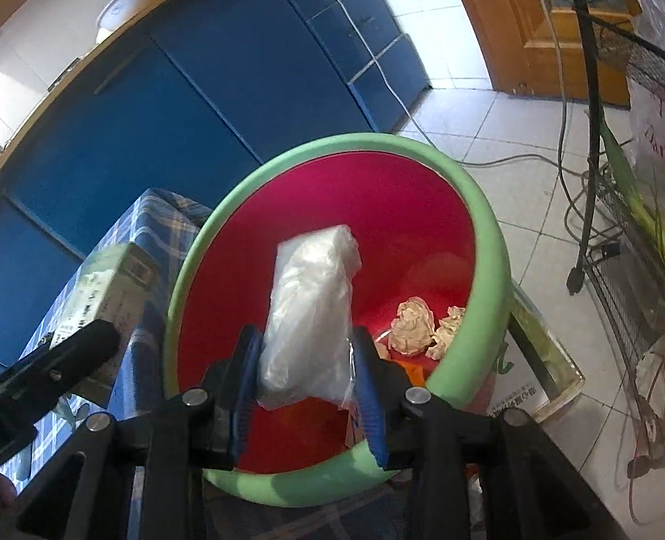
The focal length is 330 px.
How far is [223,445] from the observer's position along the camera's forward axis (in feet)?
0.217

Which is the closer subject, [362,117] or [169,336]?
[169,336]

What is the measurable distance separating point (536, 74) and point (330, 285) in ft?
3.600

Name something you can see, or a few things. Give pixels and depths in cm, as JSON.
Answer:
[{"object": "carton", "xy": [109, 286], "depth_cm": 13.3}]

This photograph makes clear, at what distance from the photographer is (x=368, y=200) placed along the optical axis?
26.9cm

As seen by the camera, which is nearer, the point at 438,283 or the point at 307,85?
the point at 438,283

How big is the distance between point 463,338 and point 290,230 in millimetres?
216

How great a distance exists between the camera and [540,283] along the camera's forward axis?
59.8 cm

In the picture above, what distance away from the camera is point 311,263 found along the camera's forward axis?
127 mm

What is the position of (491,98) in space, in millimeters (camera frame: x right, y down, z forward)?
(586, -600, 961)

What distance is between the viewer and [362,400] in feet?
0.305

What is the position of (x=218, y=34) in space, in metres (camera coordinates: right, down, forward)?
(-0.261, -0.561, 0.600)

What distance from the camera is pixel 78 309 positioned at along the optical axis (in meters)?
0.135

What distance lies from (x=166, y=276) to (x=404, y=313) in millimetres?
263

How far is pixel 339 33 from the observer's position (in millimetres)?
815

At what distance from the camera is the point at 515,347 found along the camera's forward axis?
12.38 inches

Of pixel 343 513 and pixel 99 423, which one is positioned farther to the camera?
pixel 343 513

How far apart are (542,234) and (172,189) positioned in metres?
0.866
